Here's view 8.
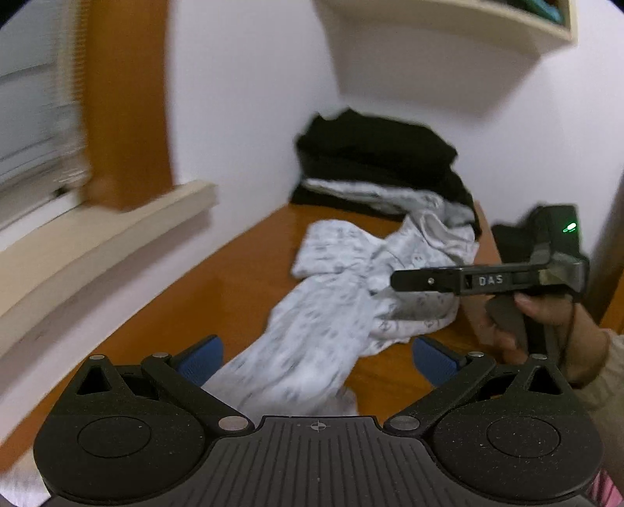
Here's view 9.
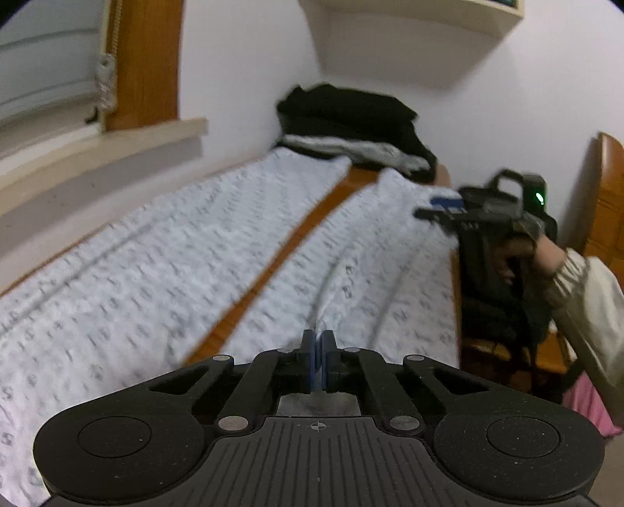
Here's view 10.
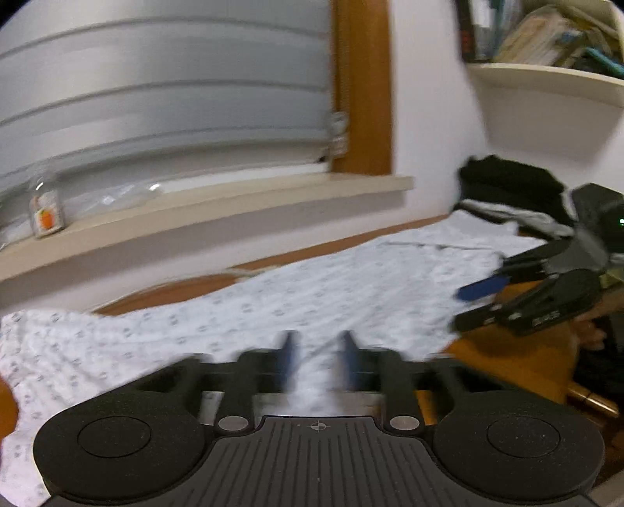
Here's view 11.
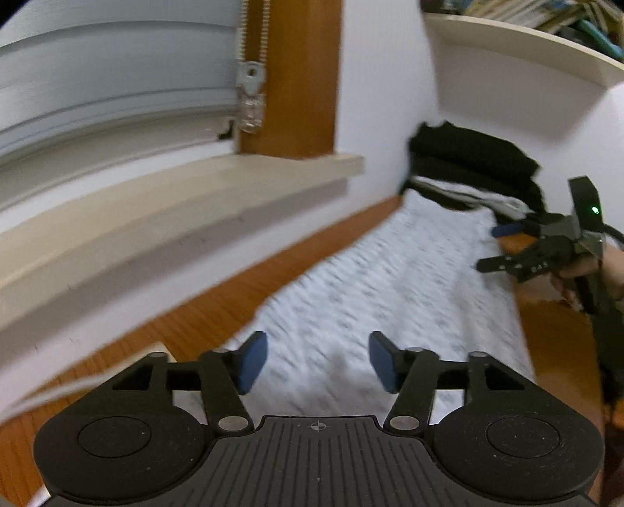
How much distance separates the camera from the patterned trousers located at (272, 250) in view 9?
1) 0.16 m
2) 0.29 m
2
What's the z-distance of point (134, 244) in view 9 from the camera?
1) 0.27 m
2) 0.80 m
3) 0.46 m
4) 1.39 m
1
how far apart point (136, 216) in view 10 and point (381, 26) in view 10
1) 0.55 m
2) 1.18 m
1
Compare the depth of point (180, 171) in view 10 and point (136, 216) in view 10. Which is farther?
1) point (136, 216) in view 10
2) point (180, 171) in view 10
2
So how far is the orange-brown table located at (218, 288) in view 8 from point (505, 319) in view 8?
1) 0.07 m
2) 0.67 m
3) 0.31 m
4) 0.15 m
3
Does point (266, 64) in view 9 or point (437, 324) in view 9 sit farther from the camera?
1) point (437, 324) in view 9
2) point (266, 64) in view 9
2
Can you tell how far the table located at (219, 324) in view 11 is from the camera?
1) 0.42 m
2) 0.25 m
2
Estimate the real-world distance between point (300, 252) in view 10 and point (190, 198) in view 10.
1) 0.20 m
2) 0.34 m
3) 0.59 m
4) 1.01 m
1
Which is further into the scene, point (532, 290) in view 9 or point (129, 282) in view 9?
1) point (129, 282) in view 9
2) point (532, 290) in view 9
2
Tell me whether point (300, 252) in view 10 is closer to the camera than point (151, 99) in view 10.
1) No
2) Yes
1
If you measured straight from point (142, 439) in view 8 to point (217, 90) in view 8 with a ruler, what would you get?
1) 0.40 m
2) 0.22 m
1
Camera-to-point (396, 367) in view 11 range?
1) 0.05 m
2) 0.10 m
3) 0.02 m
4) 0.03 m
2
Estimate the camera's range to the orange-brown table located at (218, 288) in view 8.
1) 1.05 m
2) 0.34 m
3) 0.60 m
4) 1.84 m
2
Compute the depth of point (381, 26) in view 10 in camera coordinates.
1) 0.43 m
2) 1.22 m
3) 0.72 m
1
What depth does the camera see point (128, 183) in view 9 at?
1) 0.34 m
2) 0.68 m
1
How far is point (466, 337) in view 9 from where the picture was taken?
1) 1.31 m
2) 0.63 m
2
